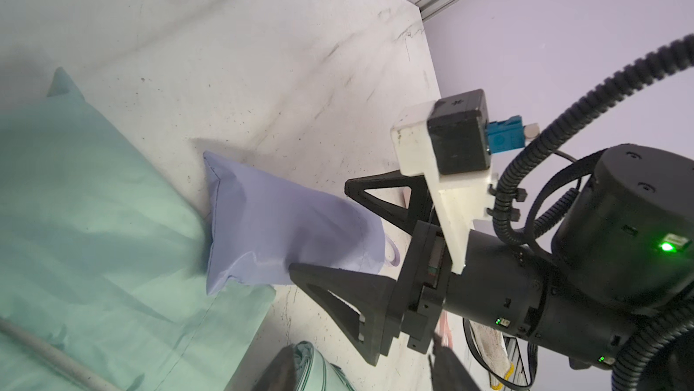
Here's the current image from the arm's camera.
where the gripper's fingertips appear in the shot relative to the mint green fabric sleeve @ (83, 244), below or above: Below.
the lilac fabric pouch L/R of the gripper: Left.
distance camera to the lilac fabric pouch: 0.211 meters.
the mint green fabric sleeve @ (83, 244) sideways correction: Left: 0.149 meters.
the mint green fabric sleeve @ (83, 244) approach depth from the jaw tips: 0.064 meters.
